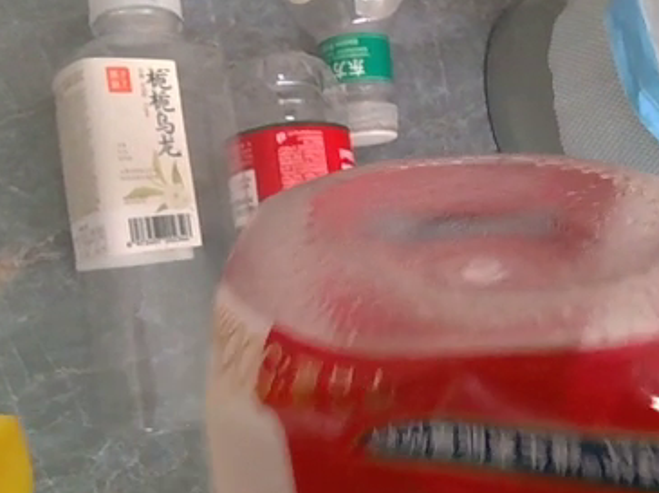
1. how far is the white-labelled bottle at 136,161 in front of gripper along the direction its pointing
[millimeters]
187 mm
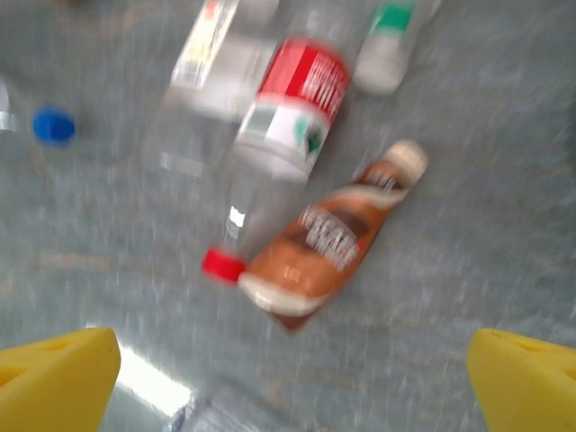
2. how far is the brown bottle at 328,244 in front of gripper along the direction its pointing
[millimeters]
132 mm
